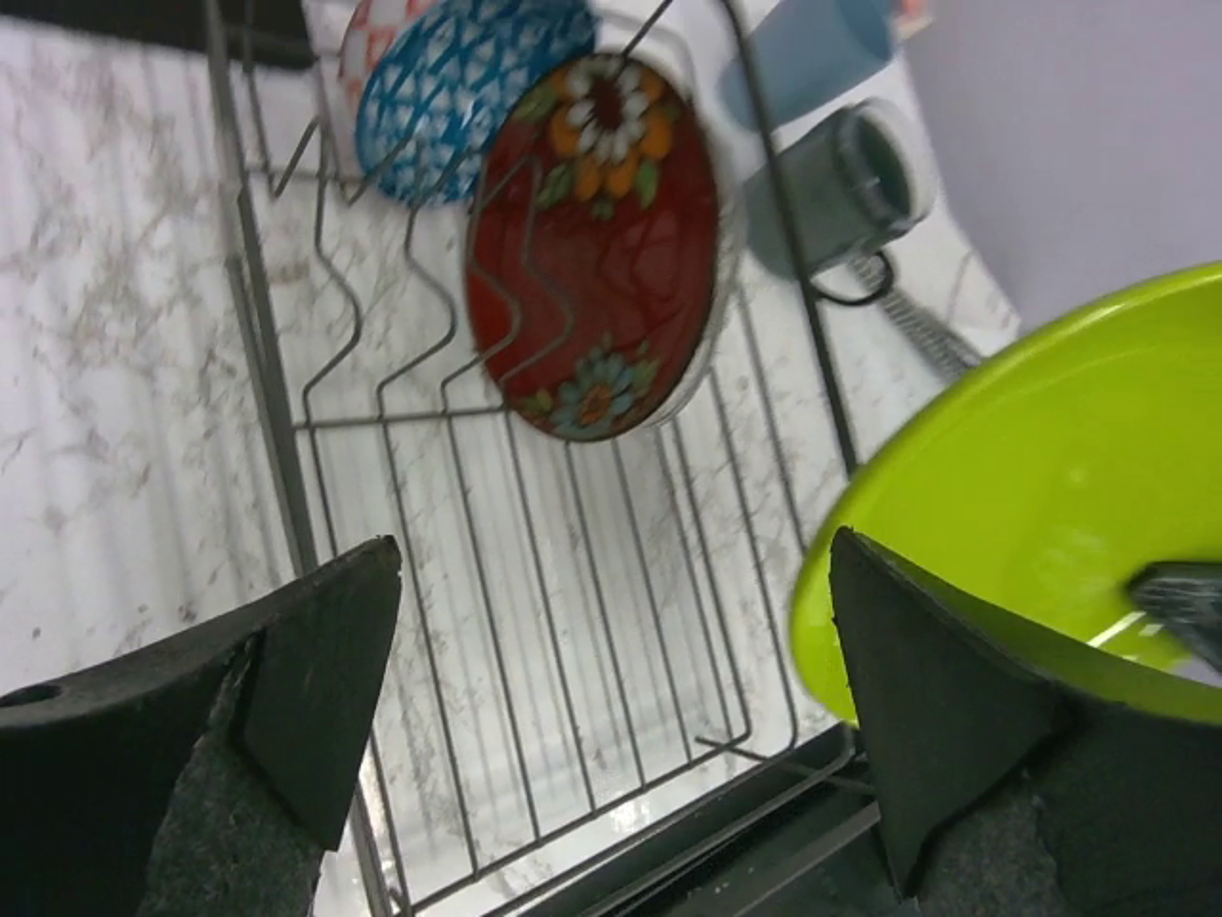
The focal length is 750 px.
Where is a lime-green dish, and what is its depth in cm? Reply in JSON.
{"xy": [1062, 469], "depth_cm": 18.7}
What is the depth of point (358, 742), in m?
0.125
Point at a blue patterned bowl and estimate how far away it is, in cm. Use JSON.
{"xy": [443, 90], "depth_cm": 34.7}
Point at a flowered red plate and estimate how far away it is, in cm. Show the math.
Position in the image: (596, 224)
Opposite edges: (592, 56), (592, 440)
Apparent size = 440 - 56 = 384 px
Real size ≈ 15.4 cm
Distance from the camera = focal length × real size / apparent size = 750 × 15.4 / 384 = 30.1 cm
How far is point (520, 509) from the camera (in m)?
0.371
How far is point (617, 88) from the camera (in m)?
0.294
